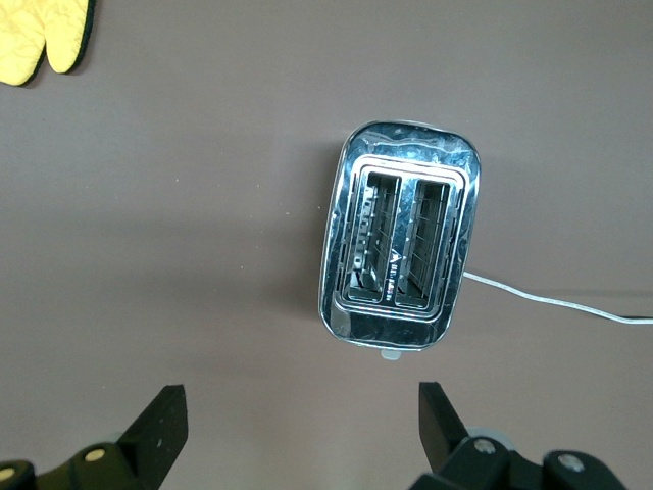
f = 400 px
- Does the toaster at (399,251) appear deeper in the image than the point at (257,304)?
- no
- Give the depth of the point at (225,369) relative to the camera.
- approximately 0.635 meters
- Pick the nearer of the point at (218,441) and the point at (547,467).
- the point at (547,467)
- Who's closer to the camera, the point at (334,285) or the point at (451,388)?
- the point at (334,285)
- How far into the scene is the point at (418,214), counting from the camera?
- approximately 0.540 meters
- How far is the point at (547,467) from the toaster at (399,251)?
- approximately 0.336 meters
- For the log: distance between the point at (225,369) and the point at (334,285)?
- approximately 0.303 meters
